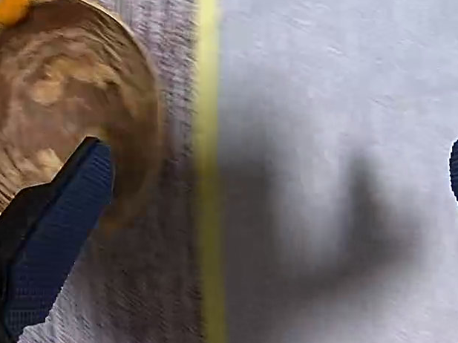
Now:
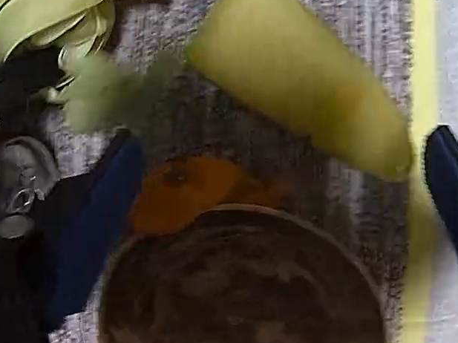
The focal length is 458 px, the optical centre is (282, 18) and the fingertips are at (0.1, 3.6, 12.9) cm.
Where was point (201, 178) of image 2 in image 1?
out of view
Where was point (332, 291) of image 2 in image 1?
[134, 89]
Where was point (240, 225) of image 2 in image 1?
[64, 25]
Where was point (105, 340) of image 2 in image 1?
out of view
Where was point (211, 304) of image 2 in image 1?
[49, 111]
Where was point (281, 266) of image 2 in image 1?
[97, 70]
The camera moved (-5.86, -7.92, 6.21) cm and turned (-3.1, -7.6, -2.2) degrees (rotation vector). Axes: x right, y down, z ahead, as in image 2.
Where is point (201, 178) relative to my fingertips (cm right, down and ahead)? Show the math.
In image 1: out of view, so can't triangulate
Depth by eye ≈ 13.4 cm
Right of the camera ≈ -2.5 cm
Down from the camera ≈ 4.9 cm
From the fingertips = (right, down, depth) − fingertips = (-2.5, 4.9, 13.4) − (0.1, 3.6, 12.9) = (-2.6, 1.3, 0.5) cm
Between the fingers? maybe
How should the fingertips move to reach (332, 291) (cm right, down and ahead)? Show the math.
In image 1: (134, 89)
Lens distortion: too large to triangulate
Depth by eye ≈ 14.0 cm
Right of the camera ≈ 1.7 cm
Down from the camera ≈ 9.6 cm
From the fingertips = (right, down, depth) − fingertips = (1.7, 9.6, 14.0) − (0.1, 3.6, 12.9) = (1.6, 6.0, 1.1) cm
Between the fingers? no
